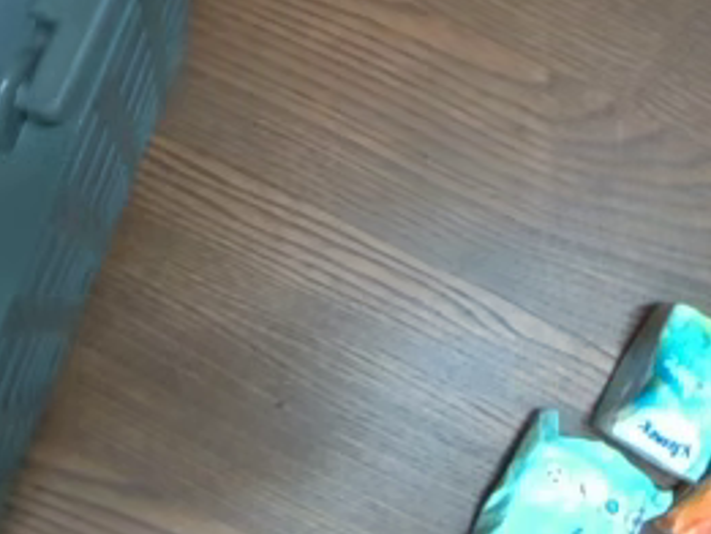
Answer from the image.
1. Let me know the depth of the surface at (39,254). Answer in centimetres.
19.1cm.
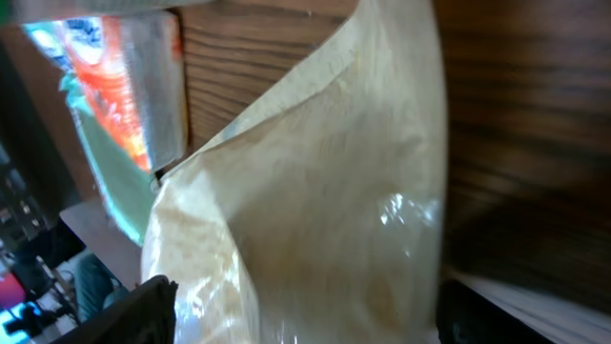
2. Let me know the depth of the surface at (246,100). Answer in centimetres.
13.4cm.
